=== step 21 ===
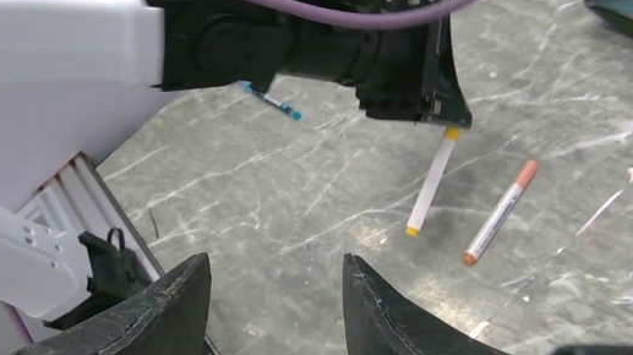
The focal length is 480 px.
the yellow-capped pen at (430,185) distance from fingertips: 31.8 cm
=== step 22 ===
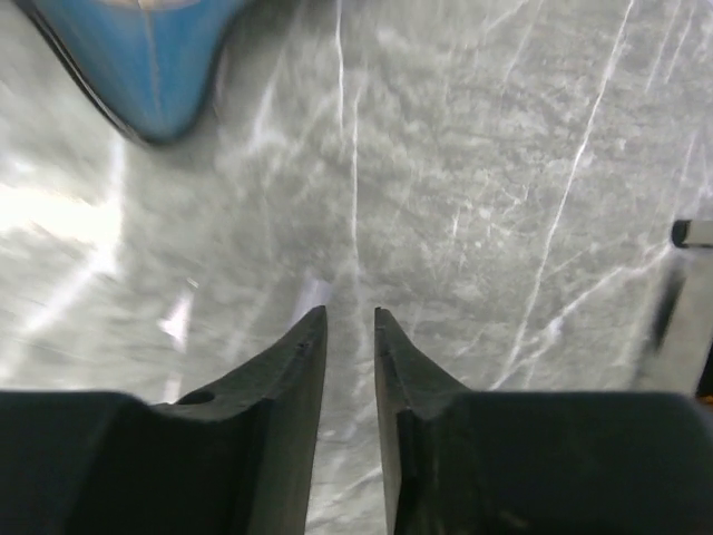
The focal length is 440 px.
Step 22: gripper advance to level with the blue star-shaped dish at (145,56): 7.6 cm
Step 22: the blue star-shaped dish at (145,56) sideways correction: left by 7.5 cm
